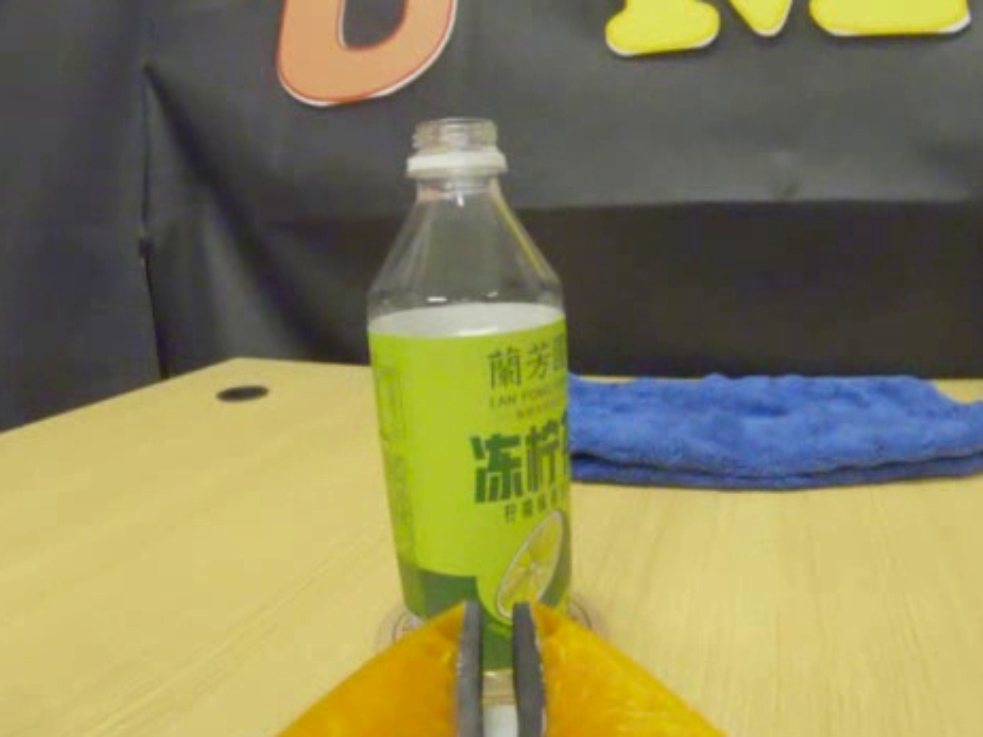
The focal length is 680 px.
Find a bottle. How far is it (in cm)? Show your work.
Location: (465, 301)
Opposite edges: (374, 385), (567, 376)
Apparent size = √((567 − 374)² + (385 − 376)²) = 193 px
Physical size ≈ 5.3 cm
Distance = focal length × physical size / apparent size = 680 × 5.3 / 193 = 18.7 cm
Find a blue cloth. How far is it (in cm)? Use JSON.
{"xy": [784, 428], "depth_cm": 41.8}
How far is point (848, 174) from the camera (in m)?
0.525
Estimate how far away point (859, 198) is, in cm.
52.2
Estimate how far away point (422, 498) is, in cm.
18.5
